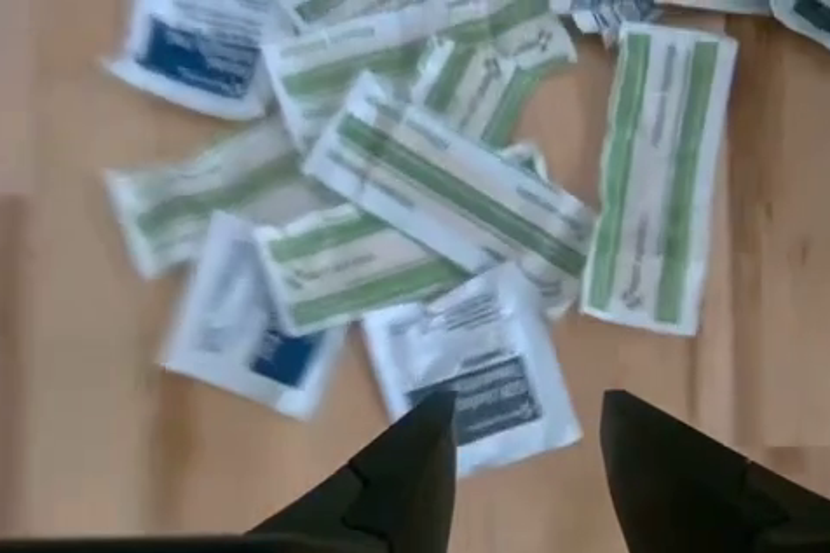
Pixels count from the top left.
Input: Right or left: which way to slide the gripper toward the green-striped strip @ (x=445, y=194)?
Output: left
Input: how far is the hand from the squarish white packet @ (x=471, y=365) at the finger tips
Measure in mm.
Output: 59
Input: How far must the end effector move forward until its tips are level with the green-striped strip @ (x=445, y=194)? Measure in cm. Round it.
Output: 8
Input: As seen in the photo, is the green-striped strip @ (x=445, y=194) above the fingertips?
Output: yes
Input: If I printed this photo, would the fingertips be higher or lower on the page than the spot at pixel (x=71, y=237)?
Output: lower
